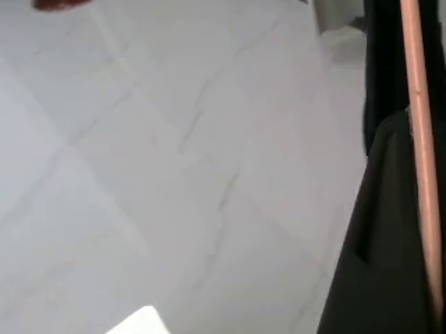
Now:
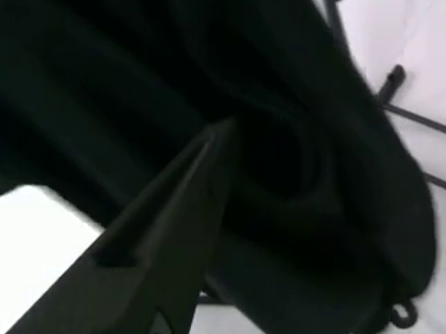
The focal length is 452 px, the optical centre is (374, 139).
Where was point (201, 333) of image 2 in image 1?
out of view
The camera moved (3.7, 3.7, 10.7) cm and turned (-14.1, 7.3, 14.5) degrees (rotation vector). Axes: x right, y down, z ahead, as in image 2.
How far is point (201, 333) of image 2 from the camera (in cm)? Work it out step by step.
Same point in image 1: out of view, so can't triangulate
Depth by eye ~ 100.6 cm
